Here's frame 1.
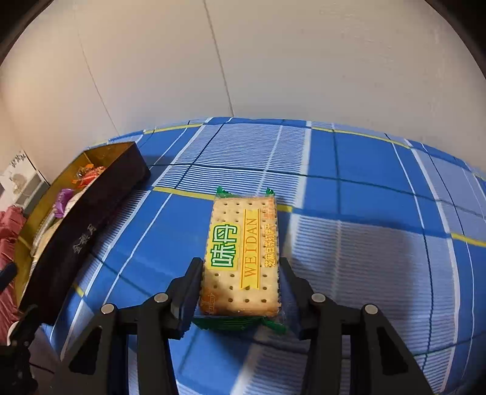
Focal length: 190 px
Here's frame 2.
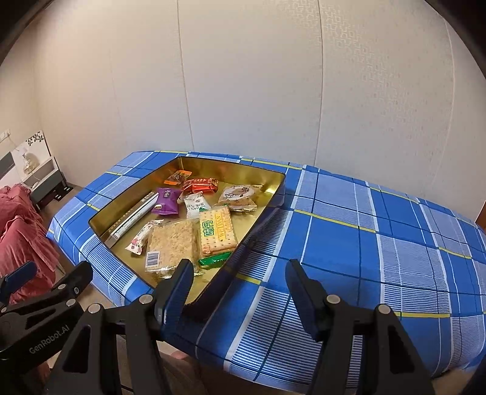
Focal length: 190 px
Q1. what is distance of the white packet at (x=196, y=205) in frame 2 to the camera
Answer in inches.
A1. 13.1 inches

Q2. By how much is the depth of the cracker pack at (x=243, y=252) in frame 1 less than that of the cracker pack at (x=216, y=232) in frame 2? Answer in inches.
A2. 5.8 inches

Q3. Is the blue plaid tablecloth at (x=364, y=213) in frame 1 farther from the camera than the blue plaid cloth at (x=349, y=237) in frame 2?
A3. nope

